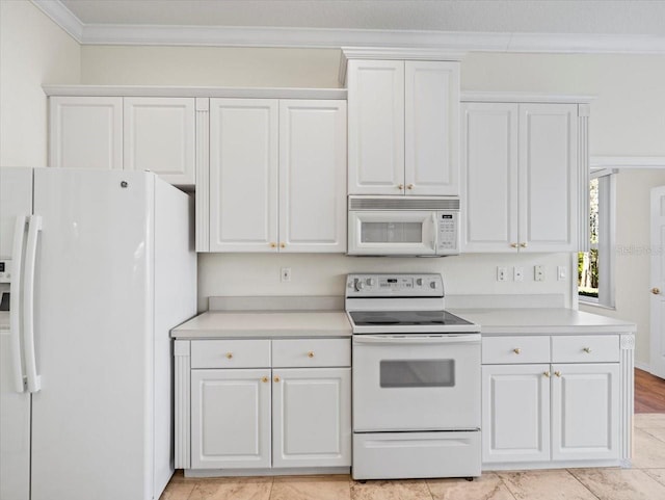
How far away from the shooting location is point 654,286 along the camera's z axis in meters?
3.91

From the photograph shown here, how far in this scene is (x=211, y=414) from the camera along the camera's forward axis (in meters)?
2.18

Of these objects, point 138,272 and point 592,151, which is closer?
point 138,272

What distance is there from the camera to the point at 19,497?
1.83 m

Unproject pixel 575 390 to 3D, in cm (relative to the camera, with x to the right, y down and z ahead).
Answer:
(133, 77, 227)

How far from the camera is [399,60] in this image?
96.9 inches

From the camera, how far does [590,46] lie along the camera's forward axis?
2926 mm

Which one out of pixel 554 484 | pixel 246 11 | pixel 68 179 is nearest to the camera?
pixel 68 179

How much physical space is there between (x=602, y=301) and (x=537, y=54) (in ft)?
9.40

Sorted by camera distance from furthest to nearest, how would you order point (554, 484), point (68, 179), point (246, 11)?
point (246, 11), point (554, 484), point (68, 179)

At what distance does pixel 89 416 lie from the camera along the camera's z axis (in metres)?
1.85

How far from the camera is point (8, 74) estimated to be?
2.20 metres

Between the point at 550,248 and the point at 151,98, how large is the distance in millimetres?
2653

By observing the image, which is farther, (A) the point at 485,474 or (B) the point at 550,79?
(B) the point at 550,79

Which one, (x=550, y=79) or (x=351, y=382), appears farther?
(x=550, y=79)

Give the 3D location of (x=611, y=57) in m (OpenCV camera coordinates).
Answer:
(2.01, -1.38, 2.96)

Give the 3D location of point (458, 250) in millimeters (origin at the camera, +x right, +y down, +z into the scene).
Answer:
(770, 0, 2512)

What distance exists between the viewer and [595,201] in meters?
4.35

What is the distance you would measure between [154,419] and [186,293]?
768 millimetres

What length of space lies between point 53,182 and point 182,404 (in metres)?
1.25

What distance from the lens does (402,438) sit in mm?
2201

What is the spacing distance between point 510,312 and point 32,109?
10.3 feet

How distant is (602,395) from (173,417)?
235cm
